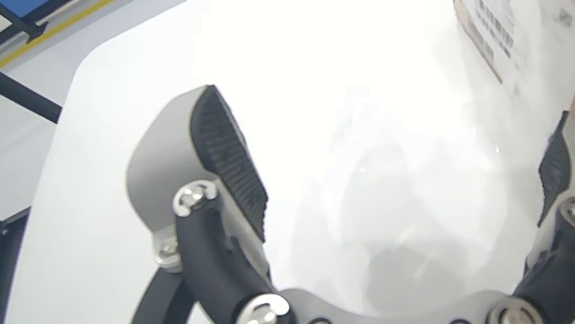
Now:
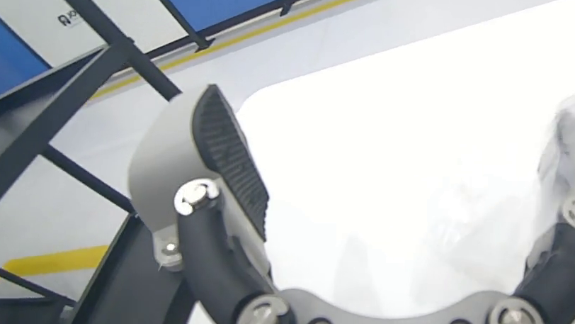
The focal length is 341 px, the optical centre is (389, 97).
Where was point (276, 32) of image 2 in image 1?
[124, 1]
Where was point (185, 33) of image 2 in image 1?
[8, 22]
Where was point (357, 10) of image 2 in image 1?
out of view
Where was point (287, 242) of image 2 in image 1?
hidden
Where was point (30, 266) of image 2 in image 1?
out of view
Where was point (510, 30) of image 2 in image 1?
out of view
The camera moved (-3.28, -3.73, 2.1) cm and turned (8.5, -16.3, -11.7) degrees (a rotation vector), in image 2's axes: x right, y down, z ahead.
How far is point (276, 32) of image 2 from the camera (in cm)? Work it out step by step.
Match in image 1: (124, 1)
Lens distortion: too large to triangulate
Estimated depth ≈ 223.2 cm
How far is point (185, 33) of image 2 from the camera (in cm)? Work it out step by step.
Match in image 1: (8, 22)
Lens distortion: too large to triangulate
Estimated depth ≈ 243.7 cm
